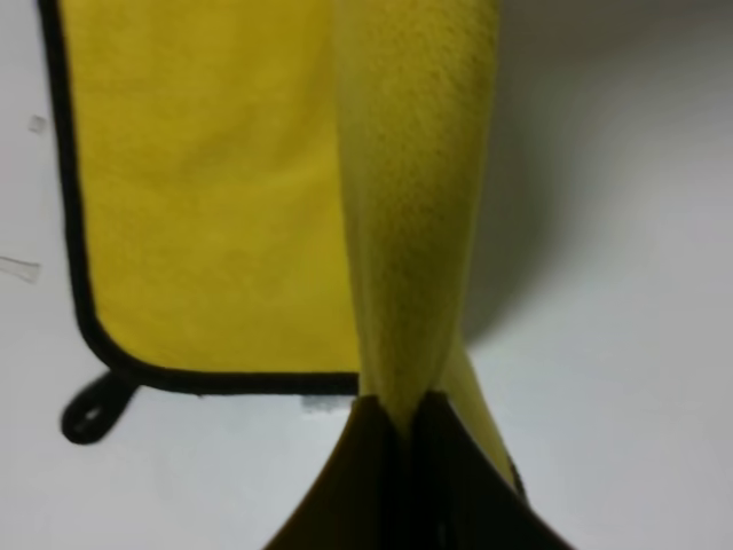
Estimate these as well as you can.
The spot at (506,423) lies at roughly 0.257 metres from the camera.
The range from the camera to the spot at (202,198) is 0.260 metres.
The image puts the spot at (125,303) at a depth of 0.272 metres.
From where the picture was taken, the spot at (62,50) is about 0.260 metres away.
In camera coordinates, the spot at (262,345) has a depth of 0.262 metres.
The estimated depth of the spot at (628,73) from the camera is 0.229 metres.
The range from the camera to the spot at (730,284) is 0.234 metres.
